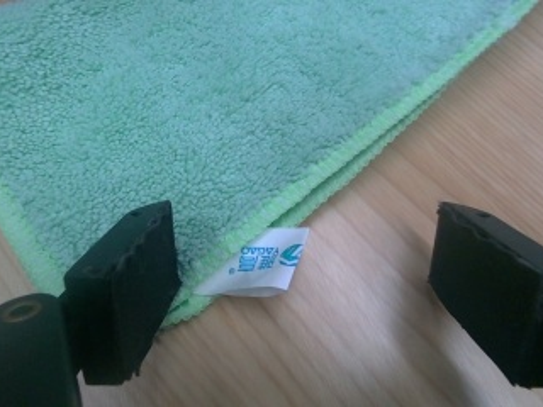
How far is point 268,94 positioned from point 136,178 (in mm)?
47

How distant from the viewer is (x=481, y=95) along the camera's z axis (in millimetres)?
130

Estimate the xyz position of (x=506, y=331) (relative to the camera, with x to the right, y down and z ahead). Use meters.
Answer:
(0.043, 0.024, 0.067)

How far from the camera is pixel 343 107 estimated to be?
109mm

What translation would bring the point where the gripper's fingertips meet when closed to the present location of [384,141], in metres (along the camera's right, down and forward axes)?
(0.028, -0.027, 0.008)

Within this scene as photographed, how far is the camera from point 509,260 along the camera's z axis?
0.215 feet

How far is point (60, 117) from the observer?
0.363 feet

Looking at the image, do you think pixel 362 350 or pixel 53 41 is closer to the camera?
pixel 362 350

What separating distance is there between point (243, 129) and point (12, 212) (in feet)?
0.216

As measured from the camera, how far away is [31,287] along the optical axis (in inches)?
3.75

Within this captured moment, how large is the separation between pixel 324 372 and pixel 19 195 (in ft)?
0.307

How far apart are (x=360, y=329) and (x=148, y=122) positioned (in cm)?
8.4

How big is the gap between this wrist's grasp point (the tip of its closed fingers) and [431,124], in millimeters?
58

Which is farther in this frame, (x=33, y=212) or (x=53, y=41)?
(x=53, y=41)

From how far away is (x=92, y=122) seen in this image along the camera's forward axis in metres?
0.110

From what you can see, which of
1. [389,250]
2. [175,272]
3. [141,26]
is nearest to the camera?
[175,272]

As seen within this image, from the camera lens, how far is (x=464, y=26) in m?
0.137

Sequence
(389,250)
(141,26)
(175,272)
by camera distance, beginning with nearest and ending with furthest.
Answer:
1. (175,272)
2. (389,250)
3. (141,26)

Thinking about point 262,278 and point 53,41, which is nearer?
point 262,278

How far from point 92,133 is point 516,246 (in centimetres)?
10.9

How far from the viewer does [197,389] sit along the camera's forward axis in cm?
9.3

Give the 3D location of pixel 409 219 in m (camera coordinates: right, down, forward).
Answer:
(0.042, 0.005, 0.111)

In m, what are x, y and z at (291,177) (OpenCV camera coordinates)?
(0.005, -0.007, 0.099)

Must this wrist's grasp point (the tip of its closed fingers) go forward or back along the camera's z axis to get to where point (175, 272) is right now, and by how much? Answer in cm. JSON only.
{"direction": "back", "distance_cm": 2.5}

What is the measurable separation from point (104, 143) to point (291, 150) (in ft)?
0.176

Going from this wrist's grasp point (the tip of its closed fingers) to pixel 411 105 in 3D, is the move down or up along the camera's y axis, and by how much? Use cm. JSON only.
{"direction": "up", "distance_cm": 3.9}

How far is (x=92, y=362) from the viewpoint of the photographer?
0.211 ft
